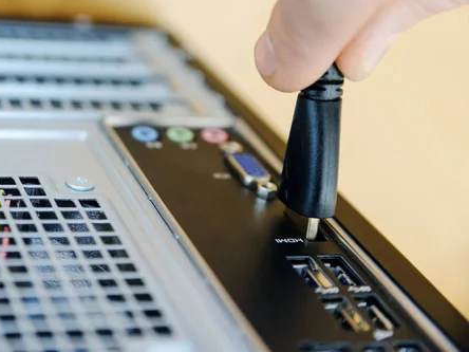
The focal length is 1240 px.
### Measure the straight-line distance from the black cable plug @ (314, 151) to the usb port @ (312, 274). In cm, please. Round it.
3

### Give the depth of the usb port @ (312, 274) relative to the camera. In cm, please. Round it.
30

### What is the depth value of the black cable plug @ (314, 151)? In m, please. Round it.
0.29

